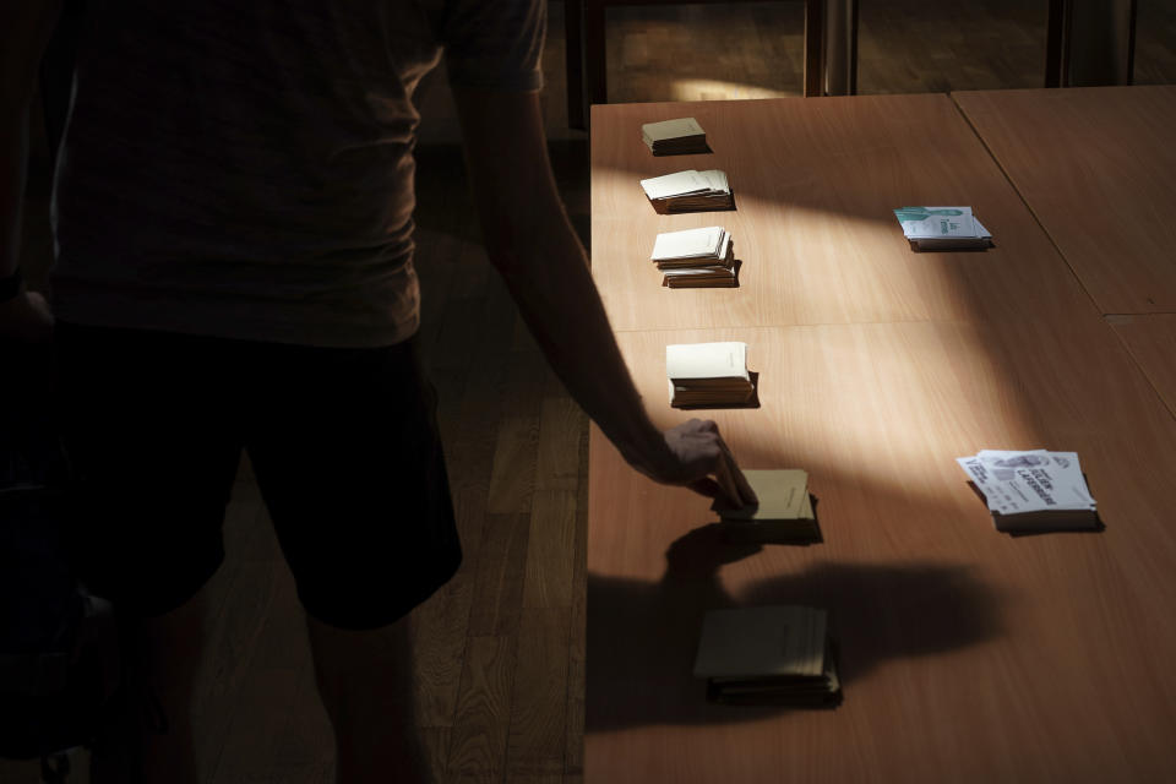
the ballot slip at <768, 657> breadth:
14 centimeters
the white ballot paper at <1029, 480> / the ballot slip at <768, 657> distance:
49 centimeters
the white ballot paper at <1029, 480> longest dimension:
16 centimeters
the dark shorts long side:
40 centimeters
